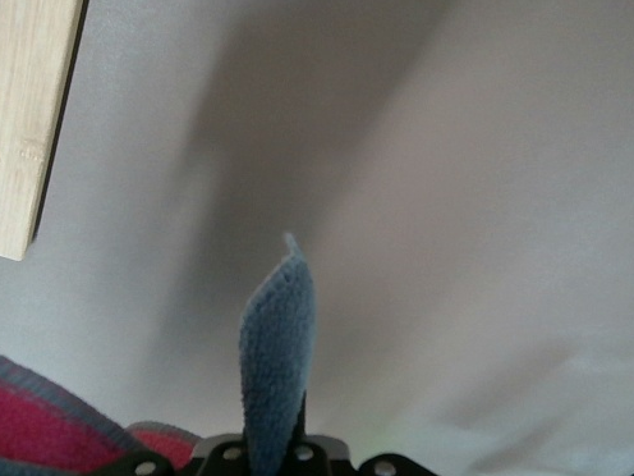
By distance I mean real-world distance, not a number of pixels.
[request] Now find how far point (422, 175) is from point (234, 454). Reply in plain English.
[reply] Straight-line distance, point (234, 454) to point (422, 175): 279 mm.
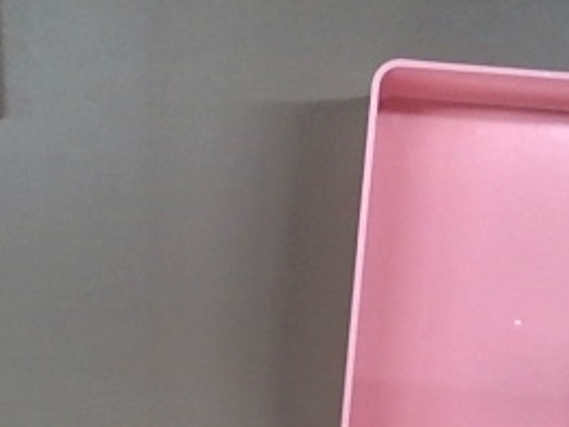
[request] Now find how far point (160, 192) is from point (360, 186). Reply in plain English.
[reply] Straight-line distance, point (360, 186) to point (160, 192): 138 mm.
